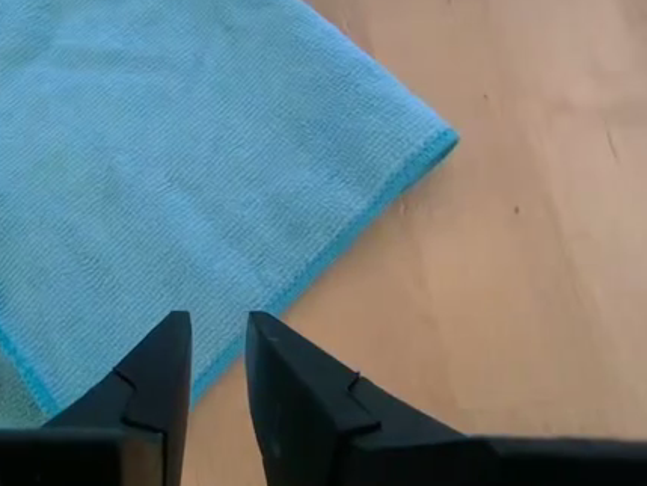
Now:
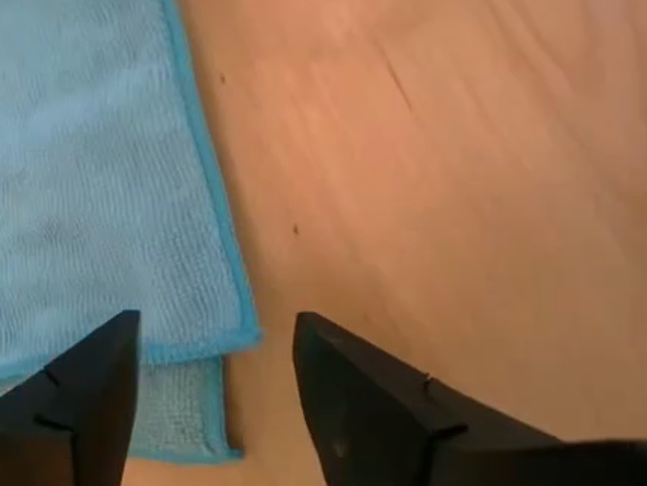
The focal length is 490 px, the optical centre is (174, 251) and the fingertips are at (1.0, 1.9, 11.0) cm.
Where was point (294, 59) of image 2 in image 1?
[544, 103]
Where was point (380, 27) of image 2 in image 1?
[610, 112]
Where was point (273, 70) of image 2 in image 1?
[526, 105]
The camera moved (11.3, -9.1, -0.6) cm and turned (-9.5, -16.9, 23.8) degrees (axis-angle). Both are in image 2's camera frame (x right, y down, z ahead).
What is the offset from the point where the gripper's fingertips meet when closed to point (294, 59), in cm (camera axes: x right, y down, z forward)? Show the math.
In image 1: (544, 103)
Lens distortion: small
With the camera's turn undone = (544, 103) rotated by (9.5, 16.9, -23.8) degrees = (739, -307)
Disparity in x = 739 - 294 = 445 px
Pixels from centre = 739 - 174 = 565 px
Depth = (focal length × move right - pixels from centre × move ahead) / disparity = (490 × 11.3 - 565 × (-0.6)) / 445 = (5537 - (-339)) / 445 = 5876 / 445 = 13.2 cm
Right of the camera = (x - centre x) × depth / focal length = (294 - 174) × 13.2 / 490 = 3.2 cm
Down from the camera = (y - centre y) × depth / focal length = (59 - 251) × 13.2 / 490 = -5.2 cm
Offset = (right, down, depth) - fingertips = (3.2, -5.2, 13.2) - (1.0, 1.9, 11.0) = (2.2, -7.1, 2.2) cm
Between the fingers? no
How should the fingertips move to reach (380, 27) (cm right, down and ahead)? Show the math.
In image 1: (610, 112)
Lens distortion: small
With the camera's turn undone = (610, 112) rotated by (9.5, 16.9, -23.8) degrees = (871, -369)
Disparity in x = 871 - 380 = 491 px
Pixels from centre = 871 - 174 = 697 px
Depth = (focal length × move right - pixels from centre × move ahead) / disparity = (490 × 11.3 - 697 × (-0.6)) / 491 = (5537 - (-418.2)) / 491 = 5955.2 / 491 = 12.1 cm
Right of the camera = (x - centre x) × depth / focal length = (380 - 174) × 12.1 / 490 = 5.1 cm
Down from the camera = (y - centre y) × depth / focal length = (27 - 251) × 12.1 / 490 = -5.5 cm
Offset = (right, down, depth) - fingertips = (5.1, -5.5, 12.1) - (1.0, 1.9, 11.0) = (4.1, -7.4, 1.1) cm
Between the fingers? no
